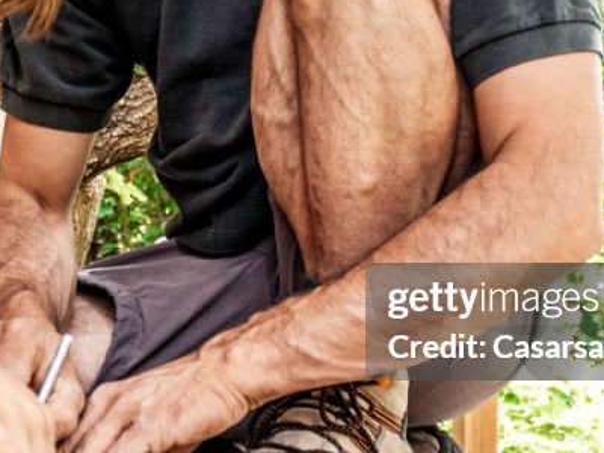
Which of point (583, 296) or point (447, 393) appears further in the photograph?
point (583, 296)

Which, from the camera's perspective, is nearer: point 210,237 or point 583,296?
point 210,237

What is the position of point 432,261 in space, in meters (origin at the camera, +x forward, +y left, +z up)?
(1.43, -0.15, -0.04)

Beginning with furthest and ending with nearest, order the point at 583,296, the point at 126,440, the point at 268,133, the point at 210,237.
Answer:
the point at 583,296, the point at 210,237, the point at 268,133, the point at 126,440

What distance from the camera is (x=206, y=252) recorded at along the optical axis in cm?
207

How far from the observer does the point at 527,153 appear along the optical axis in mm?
1484

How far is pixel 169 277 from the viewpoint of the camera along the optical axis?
205cm

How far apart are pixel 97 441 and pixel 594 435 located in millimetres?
7900

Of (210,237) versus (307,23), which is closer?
(307,23)

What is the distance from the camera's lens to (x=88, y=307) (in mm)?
2037

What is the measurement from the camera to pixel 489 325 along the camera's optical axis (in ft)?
5.10

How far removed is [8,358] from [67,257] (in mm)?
440

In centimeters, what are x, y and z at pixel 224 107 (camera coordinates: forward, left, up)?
(197, 13, 20)

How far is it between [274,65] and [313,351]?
1.29 feet

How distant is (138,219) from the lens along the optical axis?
559 centimetres

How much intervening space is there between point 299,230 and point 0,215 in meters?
0.59

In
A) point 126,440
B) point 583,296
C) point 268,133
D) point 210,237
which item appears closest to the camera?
point 126,440

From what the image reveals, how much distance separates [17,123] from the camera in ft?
6.54

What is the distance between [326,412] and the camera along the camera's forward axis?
1.47 m

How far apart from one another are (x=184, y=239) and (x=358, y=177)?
68 centimetres

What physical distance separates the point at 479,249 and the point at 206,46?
687 millimetres

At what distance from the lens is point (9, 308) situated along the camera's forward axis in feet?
5.69

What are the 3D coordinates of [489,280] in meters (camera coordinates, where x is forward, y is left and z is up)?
(1.48, -0.22, -0.06)
